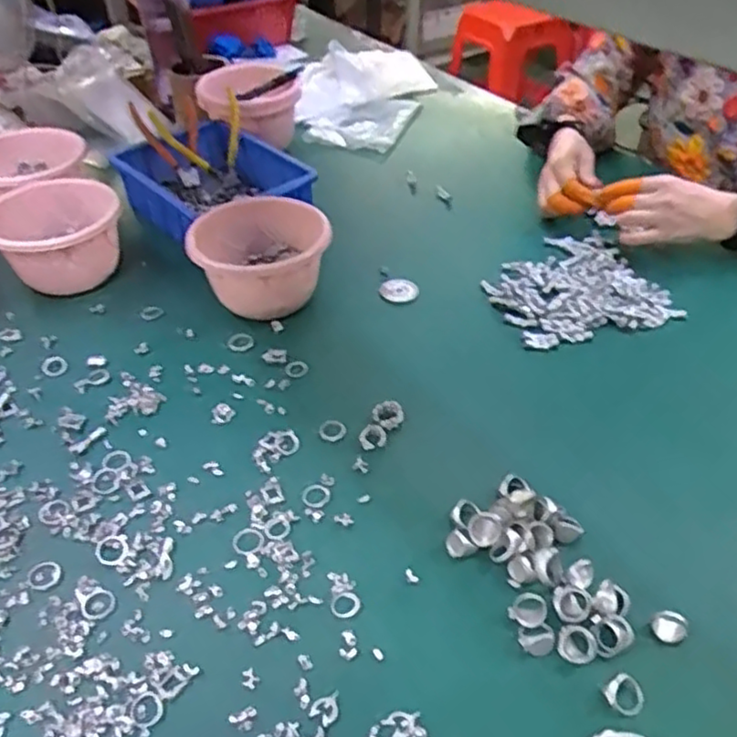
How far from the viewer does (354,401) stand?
0.67 metres

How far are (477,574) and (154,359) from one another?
0.40 meters

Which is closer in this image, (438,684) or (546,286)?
(438,684)

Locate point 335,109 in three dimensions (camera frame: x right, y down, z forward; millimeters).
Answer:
(-52, -411, 1132)

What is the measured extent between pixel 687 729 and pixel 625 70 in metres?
0.91

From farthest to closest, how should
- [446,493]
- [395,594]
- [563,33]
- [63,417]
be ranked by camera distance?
[563,33], [63,417], [446,493], [395,594]

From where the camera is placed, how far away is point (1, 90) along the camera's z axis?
96.9 cm

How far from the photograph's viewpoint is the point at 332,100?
44.97 inches

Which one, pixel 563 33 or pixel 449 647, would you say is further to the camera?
pixel 563 33

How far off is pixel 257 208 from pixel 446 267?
230 mm

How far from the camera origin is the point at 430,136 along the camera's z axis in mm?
1085

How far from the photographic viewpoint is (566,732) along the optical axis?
0.43m

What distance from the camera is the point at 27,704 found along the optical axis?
458 millimetres

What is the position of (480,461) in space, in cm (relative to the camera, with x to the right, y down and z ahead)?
(9.8, 8.2, 60.1)

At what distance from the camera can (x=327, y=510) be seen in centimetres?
57.5

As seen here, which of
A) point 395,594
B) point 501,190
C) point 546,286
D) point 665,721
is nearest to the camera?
point 665,721

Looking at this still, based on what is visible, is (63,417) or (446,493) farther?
(63,417)

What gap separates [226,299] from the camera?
722 mm

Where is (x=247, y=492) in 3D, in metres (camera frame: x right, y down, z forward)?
(-0.104, 0.107, 0.592)

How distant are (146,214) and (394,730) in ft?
2.26

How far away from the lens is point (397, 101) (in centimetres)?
116.7

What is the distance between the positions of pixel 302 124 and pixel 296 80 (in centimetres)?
7.2

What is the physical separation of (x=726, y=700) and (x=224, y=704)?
339mm
